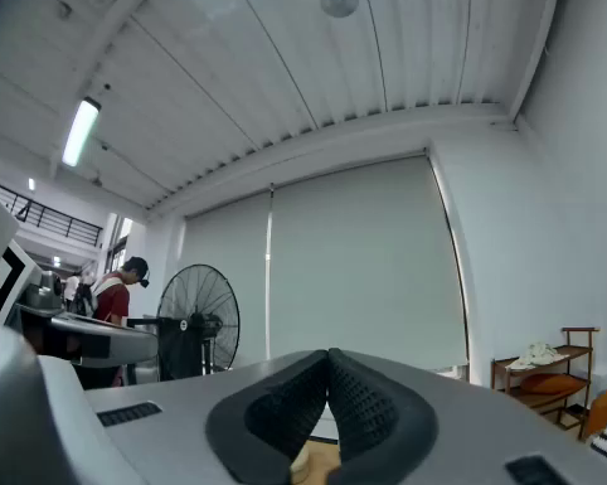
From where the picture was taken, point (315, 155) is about 7.3 feet away.
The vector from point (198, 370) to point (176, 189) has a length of 10.8 feet.
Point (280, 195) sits 8.4 feet from the camera.
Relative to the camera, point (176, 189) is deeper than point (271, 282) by 3.6 feet.
